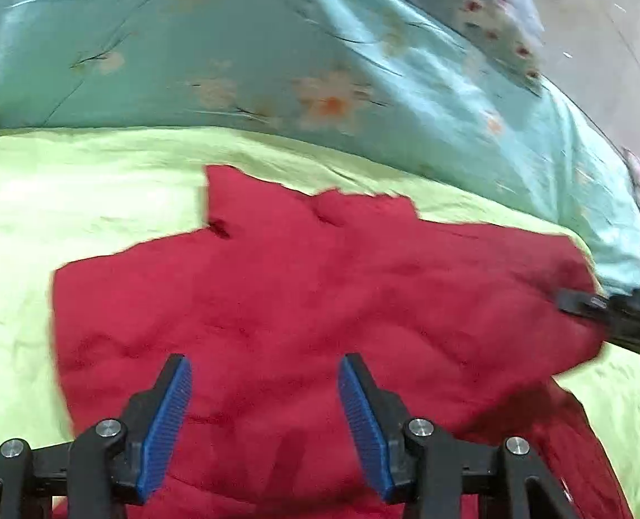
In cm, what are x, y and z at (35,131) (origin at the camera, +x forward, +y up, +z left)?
(31.4, 17.8, 36.3)

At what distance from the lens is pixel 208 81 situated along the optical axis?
1.211ft

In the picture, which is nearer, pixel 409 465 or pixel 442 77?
pixel 409 465

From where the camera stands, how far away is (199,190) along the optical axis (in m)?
0.375

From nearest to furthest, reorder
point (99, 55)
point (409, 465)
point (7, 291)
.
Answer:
1. point (409, 465)
2. point (7, 291)
3. point (99, 55)

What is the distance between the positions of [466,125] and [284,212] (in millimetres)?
381

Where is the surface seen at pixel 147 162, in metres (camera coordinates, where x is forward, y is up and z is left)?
(0.366, 0.120, 0.204)

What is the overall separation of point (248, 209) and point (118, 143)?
0.206 m

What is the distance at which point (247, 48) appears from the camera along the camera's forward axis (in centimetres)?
35.3

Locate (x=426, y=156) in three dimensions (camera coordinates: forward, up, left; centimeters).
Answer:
(52.7, 16.7, -17.6)

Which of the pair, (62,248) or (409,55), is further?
(409,55)

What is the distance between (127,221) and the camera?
12.11 inches

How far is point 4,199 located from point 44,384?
0.230 metres

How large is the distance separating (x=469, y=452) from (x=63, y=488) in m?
0.103

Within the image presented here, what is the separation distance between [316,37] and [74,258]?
1.210 ft

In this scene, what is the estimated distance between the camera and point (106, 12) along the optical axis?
0.262 meters

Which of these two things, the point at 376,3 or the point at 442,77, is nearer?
the point at 376,3

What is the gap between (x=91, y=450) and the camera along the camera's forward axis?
56 millimetres

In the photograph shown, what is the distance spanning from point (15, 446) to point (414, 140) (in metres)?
0.551

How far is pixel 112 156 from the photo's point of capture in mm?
349

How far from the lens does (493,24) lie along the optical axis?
439mm

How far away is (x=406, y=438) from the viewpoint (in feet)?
0.245

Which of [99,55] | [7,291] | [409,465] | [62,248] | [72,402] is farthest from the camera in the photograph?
[99,55]
